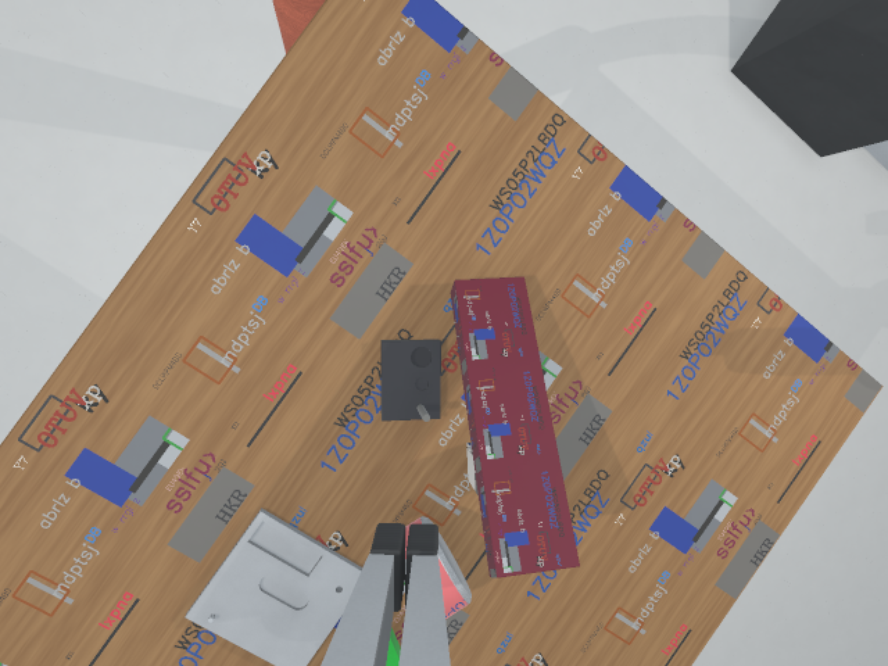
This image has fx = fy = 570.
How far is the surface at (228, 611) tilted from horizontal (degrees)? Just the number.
0
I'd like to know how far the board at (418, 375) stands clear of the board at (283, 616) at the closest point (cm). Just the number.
12.9
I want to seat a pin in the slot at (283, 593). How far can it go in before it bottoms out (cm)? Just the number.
0.4
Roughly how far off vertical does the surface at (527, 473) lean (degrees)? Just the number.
63
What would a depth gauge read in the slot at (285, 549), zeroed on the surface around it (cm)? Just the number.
0.6
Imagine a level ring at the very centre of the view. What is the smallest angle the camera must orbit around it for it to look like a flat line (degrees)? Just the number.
79
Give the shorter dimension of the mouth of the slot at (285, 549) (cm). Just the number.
2.3
